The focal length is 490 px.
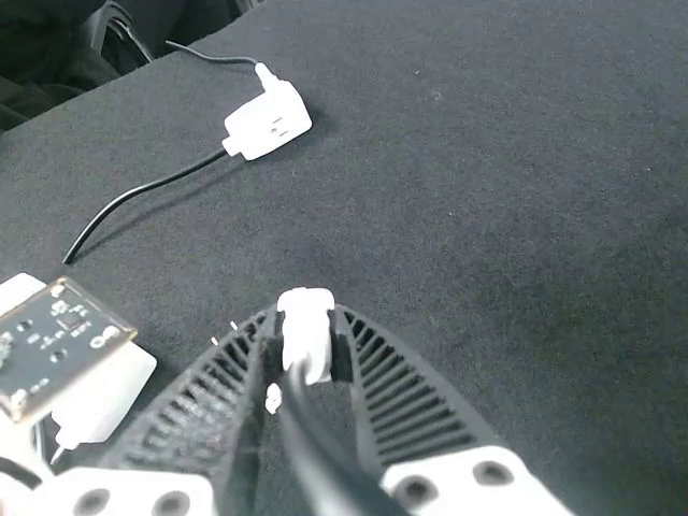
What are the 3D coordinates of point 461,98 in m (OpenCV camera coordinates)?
(0.072, -0.089, 0.284)

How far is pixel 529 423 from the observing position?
0.20 m

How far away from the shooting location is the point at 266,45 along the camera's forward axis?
14.19 inches

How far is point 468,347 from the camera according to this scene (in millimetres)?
218

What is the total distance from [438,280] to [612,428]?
92 millimetres

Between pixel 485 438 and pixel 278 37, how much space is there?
342mm

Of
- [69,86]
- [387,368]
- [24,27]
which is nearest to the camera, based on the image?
[387,368]

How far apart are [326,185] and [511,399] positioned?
150mm

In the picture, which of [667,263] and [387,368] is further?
[667,263]

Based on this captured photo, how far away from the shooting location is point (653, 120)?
24.3 centimetres

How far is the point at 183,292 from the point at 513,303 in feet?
0.58

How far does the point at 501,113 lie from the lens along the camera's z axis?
0.27 meters

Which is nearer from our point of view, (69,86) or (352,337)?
(352,337)

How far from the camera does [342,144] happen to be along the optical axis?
295 millimetres

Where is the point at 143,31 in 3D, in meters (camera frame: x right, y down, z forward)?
(-0.322, -0.365, 0.815)

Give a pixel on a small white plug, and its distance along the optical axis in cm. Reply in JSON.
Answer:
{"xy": [306, 342], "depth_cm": 12.1}

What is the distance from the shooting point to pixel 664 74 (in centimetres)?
25.2

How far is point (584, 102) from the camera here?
259 mm
